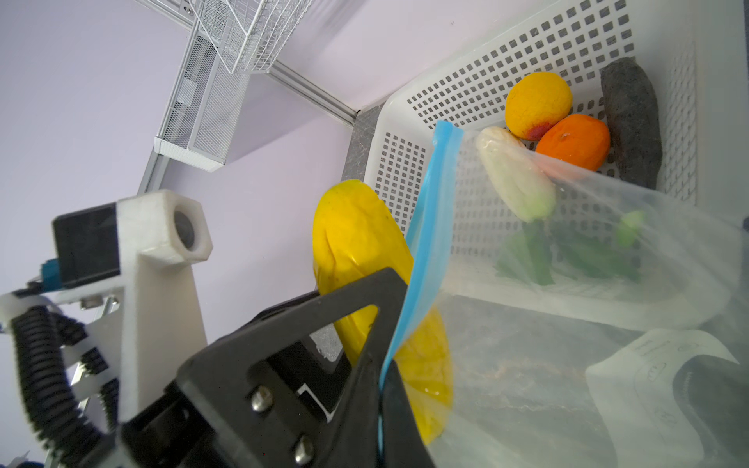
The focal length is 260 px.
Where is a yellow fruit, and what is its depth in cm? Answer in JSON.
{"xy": [539, 100], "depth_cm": 26.8}
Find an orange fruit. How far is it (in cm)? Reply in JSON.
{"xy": [578, 140], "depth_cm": 24.4}
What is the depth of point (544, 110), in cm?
26.8
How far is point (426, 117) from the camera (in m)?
0.424
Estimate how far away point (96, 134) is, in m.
0.498
